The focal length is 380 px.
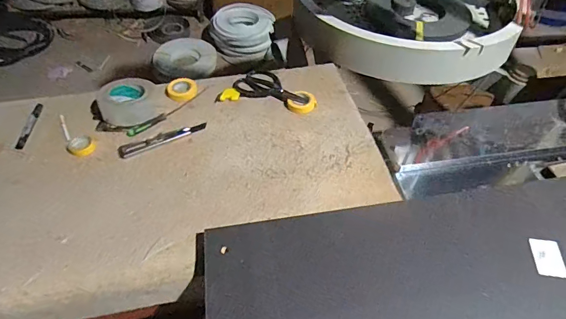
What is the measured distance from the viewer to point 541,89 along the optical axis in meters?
1.629

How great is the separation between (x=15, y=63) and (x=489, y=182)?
2.624 m

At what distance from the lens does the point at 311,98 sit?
0.887 m

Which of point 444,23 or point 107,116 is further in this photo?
point 444,23

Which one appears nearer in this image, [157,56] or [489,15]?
[489,15]

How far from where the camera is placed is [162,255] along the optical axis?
25.25 inches

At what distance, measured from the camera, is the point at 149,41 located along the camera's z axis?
250.0cm

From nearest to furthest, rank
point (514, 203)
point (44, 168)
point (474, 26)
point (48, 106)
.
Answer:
point (514, 203) → point (44, 168) → point (48, 106) → point (474, 26)

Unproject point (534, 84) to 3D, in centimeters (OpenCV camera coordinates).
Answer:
(108.0, -32.0, 164.2)

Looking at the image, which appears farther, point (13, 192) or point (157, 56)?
point (157, 56)

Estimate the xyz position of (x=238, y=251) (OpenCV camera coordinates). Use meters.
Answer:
(-0.072, 0.147, 0.615)

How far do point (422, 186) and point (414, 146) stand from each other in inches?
17.37

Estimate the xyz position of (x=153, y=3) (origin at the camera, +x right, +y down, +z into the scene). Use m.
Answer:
(-0.872, -1.050, 2.571)

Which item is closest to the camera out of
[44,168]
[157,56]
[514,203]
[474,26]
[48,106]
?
[514,203]

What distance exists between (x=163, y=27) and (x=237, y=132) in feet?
6.695

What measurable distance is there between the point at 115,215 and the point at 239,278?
0.891 feet

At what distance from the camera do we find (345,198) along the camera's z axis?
0.729 meters

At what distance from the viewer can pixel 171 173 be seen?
0.746 meters

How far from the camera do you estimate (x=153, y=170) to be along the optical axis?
0.750m

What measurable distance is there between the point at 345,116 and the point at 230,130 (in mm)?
258

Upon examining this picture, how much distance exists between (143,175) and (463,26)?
969 mm

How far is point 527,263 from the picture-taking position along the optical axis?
58.2 cm

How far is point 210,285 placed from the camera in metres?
0.579
